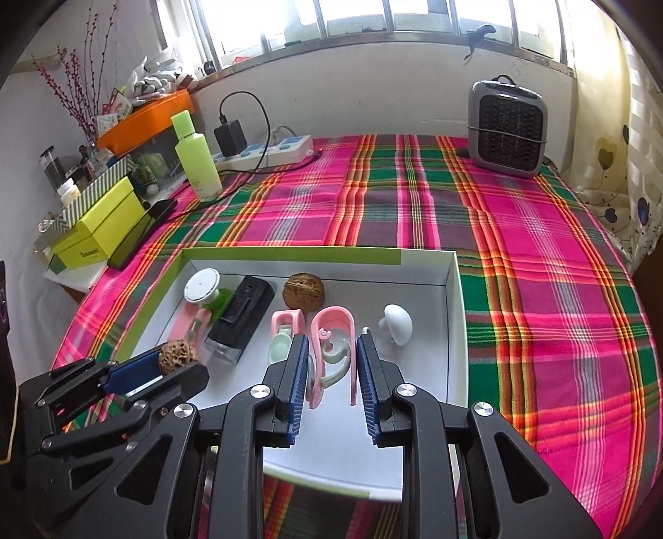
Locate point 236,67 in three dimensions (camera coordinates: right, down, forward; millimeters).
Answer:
(-221, -506, 425)

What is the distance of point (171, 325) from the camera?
0.204 m

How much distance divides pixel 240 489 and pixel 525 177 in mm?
430

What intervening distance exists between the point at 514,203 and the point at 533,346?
0.189 m

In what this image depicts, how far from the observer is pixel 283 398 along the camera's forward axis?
76 millimetres

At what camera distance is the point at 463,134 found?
439 millimetres

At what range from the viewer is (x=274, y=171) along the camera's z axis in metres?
0.386

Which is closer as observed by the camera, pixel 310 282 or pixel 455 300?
pixel 455 300

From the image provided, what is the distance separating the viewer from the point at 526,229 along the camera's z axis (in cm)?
20.5

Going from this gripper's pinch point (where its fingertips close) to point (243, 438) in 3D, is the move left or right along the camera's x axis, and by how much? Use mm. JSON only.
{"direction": "left", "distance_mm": 25}

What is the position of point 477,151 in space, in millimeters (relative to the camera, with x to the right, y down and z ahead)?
(205, -176, 279)

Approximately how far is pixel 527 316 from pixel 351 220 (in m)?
0.188

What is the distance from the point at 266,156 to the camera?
1.279ft

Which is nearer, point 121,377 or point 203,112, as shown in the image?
point 121,377

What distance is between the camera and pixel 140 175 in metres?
0.477

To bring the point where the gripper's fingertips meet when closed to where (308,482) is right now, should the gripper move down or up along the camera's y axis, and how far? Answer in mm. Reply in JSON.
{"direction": "down", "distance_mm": 53}

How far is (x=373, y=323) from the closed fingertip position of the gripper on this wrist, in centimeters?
5.3

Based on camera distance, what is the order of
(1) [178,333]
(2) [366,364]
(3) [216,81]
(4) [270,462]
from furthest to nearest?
(3) [216,81] > (1) [178,333] > (4) [270,462] > (2) [366,364]

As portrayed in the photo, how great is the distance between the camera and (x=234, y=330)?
16.7cm

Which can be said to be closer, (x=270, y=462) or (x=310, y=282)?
(x=270, y=462)

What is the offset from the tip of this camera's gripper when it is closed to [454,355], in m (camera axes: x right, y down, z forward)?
(0.072, 0.008, 0.003)

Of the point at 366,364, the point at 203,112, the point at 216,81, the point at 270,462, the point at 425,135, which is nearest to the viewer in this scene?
the point at 366,364

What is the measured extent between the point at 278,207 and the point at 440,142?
0.312 m

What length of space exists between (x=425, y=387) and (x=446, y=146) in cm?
39.2

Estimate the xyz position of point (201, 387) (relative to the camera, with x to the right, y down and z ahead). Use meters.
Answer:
(-0.073, 0.061, 0.123)

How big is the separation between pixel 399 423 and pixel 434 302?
0.121m

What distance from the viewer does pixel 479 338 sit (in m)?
0.148
